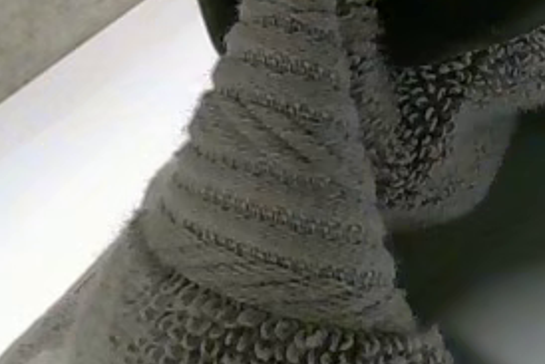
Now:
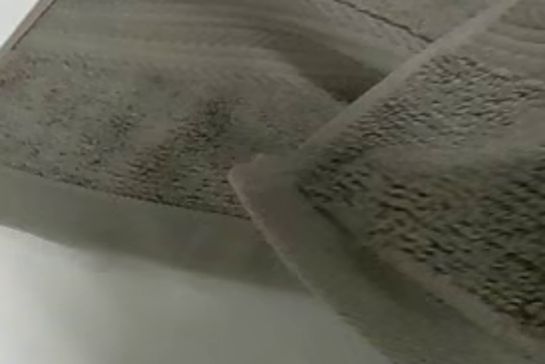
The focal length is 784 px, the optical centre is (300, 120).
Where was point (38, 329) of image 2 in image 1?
out of view
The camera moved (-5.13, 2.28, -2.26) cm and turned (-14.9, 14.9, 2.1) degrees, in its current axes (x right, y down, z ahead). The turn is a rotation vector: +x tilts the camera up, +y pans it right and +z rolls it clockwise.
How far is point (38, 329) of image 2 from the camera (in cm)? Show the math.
Same point in image 1: out of view, so can't triangulate
Estimated depth ≈ 22.5 cm
